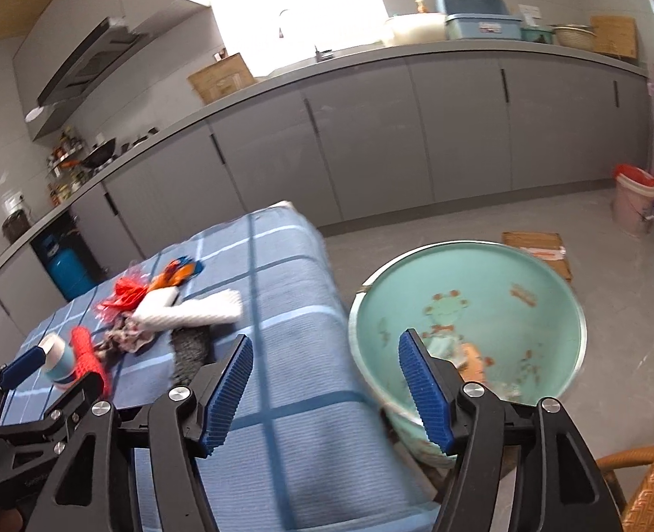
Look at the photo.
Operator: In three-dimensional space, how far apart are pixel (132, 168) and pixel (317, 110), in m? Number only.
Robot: 0.992
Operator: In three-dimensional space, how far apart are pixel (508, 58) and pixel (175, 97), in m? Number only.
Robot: 1.881
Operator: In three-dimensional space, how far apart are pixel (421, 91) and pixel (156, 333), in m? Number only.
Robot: 1.132
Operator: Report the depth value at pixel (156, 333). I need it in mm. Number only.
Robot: 318
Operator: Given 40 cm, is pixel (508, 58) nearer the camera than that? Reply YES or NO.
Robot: NO
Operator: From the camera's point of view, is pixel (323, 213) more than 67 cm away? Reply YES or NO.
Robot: YES
